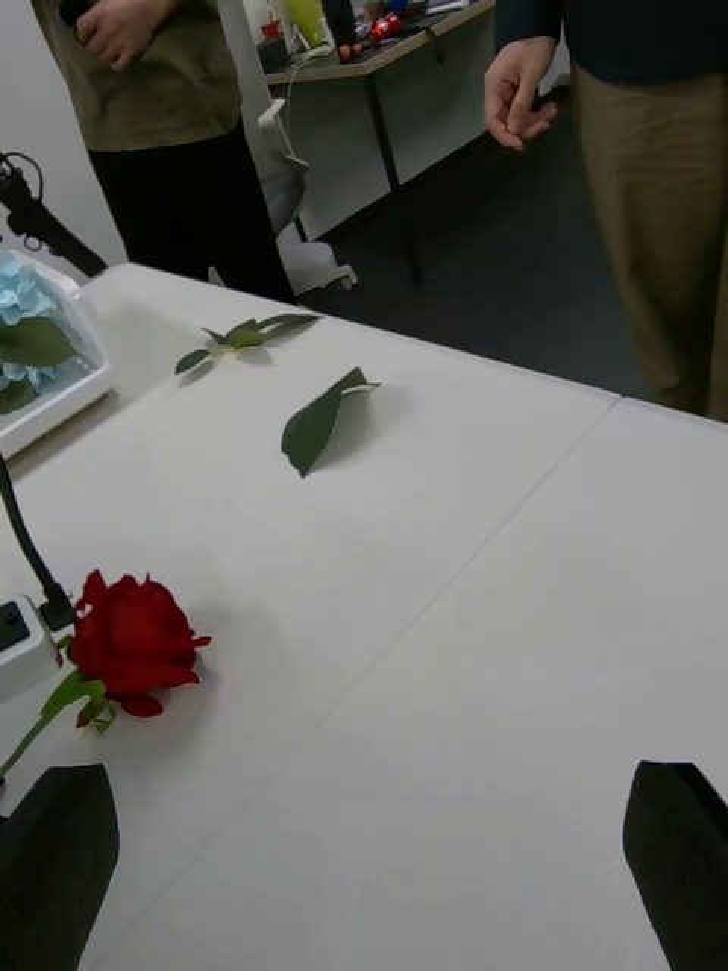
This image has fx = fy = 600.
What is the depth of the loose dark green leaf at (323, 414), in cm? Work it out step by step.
Real span ≈ 9.3 cm
Opposite edges: (288, 461), (358, 368)
Apparent span = √((358 − 288)² + (461 − 368)²) = 116 px
Depth = focal length × real span ÷ apparent span = 600 × 9.3 ÷ 116 = 48.1 cm
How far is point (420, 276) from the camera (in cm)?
220.1
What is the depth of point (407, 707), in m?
0.304
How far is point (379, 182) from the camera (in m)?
2.799
